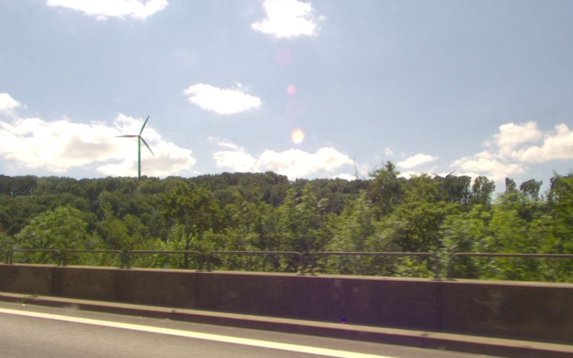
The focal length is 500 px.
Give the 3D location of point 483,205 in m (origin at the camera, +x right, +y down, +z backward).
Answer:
(8.14, 1.03, -20.14)

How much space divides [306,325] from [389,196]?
14.1m

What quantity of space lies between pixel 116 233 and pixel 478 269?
843 inches

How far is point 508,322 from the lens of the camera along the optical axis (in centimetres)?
654

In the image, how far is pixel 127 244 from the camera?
29.0 m

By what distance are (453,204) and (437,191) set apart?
4.98 ft

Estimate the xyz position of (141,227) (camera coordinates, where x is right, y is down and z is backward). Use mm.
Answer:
(-8683, 2855, -30637)

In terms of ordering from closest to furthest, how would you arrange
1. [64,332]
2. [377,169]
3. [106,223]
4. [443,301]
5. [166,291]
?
[443,301]
[64,332]
[166,291]
[377,169]
[106,223]

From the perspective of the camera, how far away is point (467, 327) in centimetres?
688

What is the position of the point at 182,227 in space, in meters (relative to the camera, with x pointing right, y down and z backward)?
(-4.39, 2.01, -21.58)

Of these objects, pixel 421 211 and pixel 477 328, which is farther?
pixel 421 211

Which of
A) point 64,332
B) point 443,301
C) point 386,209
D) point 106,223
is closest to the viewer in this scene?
point 443,301

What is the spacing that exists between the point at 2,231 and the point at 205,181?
95.6 ft

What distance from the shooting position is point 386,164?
20977 millimetres

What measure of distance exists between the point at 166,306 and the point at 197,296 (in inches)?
29.5

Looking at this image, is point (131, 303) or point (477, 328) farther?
point (131, 303)

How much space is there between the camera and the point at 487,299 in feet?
22.2

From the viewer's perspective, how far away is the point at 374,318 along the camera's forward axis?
7.75 metres

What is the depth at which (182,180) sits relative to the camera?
66.7 feet

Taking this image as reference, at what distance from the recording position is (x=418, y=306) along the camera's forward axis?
24.1 ft

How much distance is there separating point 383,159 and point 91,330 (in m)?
13.9

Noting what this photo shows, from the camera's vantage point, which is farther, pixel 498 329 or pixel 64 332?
pixel 64 332

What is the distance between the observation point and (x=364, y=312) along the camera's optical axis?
7.83 metres
